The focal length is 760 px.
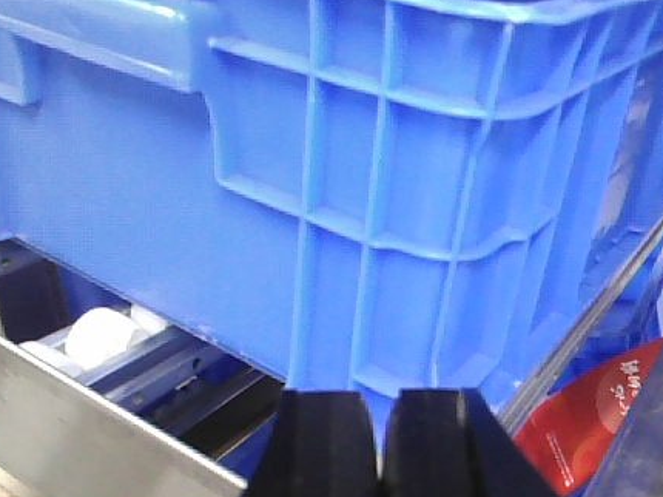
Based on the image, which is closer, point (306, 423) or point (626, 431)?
point (306, 423)

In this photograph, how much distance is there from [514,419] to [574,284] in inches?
2.81

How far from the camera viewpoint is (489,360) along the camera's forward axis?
0.905 feet

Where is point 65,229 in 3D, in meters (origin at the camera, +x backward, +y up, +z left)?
(-0.354, 0.009, 0.119)

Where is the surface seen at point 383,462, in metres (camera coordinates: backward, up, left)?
(-0.096, -0.027, -0.006)

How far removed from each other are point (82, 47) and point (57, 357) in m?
0.142

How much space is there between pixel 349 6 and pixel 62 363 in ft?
0.694

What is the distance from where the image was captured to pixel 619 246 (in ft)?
1.423

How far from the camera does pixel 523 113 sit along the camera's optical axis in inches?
8.33

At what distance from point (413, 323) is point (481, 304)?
1.17 inches

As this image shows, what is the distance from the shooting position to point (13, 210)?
14.64 inches

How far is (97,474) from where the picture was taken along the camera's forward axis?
28.0 cm

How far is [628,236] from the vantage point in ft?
1.471

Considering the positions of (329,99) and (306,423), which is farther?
(329,99)

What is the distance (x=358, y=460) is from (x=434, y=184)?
0.137 metres

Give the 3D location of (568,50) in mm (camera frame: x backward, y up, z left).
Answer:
(-228, 60, -72)

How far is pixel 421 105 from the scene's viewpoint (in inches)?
8.15

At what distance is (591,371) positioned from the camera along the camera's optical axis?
0.820 m

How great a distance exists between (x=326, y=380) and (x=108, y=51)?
0.134 metres

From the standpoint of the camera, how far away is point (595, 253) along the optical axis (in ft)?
1.312

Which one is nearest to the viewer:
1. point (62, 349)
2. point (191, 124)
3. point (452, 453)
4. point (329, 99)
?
point (452, 453)

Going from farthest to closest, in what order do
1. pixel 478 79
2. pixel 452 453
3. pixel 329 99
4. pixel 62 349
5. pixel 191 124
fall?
pixel 62 349, pixel 191 124, pixel 329 99, pixel 478 79, pixel 452 453
